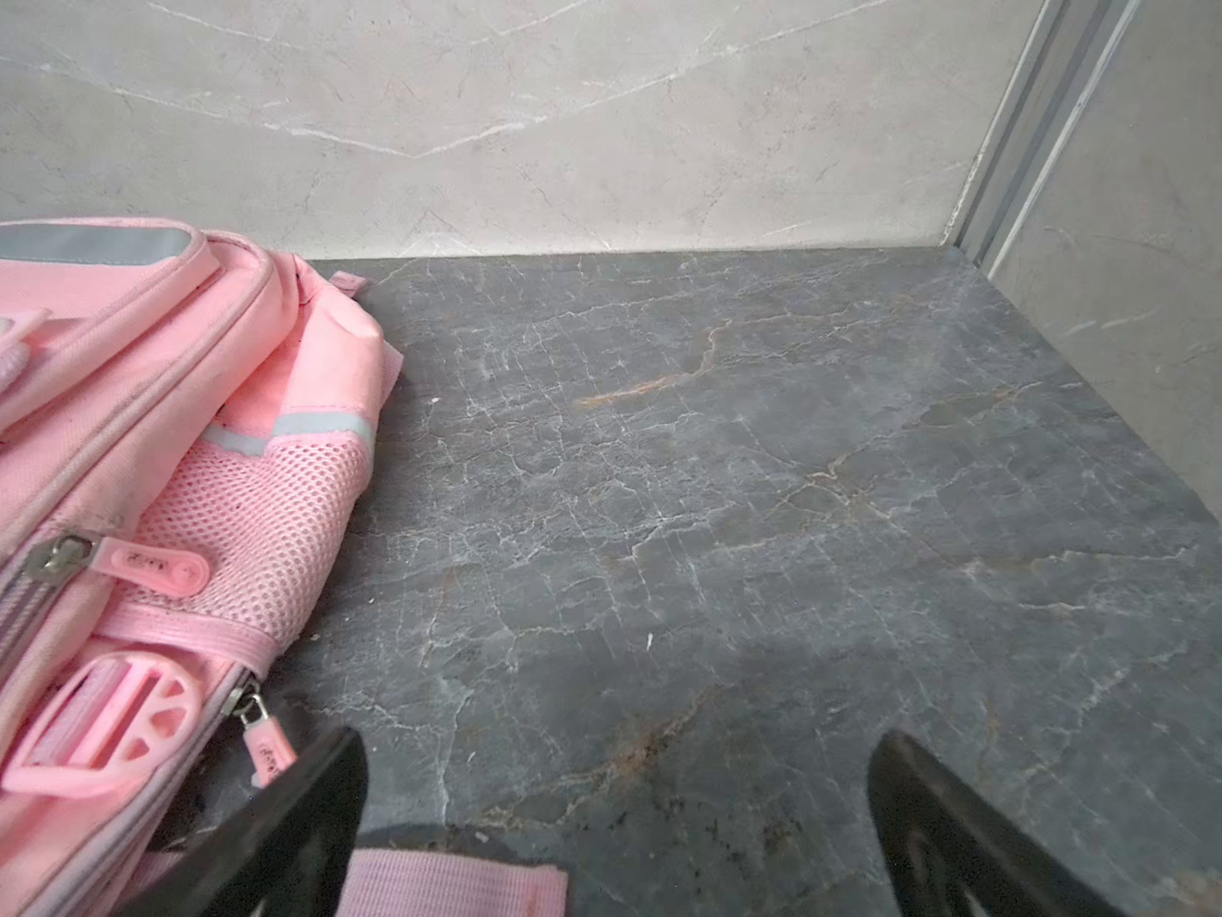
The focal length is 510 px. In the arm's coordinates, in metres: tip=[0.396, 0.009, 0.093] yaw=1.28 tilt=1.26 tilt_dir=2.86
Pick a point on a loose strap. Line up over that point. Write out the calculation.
Loose strap: pixel (457, 882)
Spot straight below the gripper: (630, 853)
Offset right in the image ≈ -0.049 m
Offset up in the image ≈ -0.007 m
Image right, in the arm's axes = (cos(yaw), sin(yaw)) = (cos(1.28), sin(1.28)) = (0.287, 0.958)
Image up, in the arm's axes = (-sin(yaw), cos(yaw)) = (-0.958, 0.287)
Move = offset right × image right + offset up × image up = -0.049 × (0.287, 0.958) + (-0.007) × (-0.958, 0.287) = (-0.007, -0.049) m
Target = tip + move = (0.396, 0.009) + (-0.007, -0.049) = (0.389, -0.040) m
Length of the move = √((-0.007)² + (-0.049)²) = 0.049 m
Lined up already (within 0.02 m)? 0.049 ≥ 0.02, so no
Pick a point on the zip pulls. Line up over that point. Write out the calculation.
Zip pulls: pixel (147, 569)
Spot straight below the gripper: (630, 853)
Offset right in the image ≈ -0.152 m
Offset up in the image ≈ 0.057 m
Image right, in the arm's axes = (cos(yaw), sin(yaw)) = (cos(1.28), sin(1.28)) = (0.287, 0.958)
Image up, in the arm's axes = (-sin(yaw), cos(yaw)) = (-0.958, 0.287)
Move = offset right × image right + offset up × image up = -0.152 × (0.287, 0.958) + 0.057 × (-0.958, 0.287) = (-0.098, -0.129) m
Target = tip + move = (0.396, 0.009) + (-0.098, -0.129) = (0.298, -0.120) m
Length of the move = √((-0.098)² + (-0.129)²) = 0.162 m
Lined up already (within 0.02 m)? 0.162 ≥ 0.02, so no
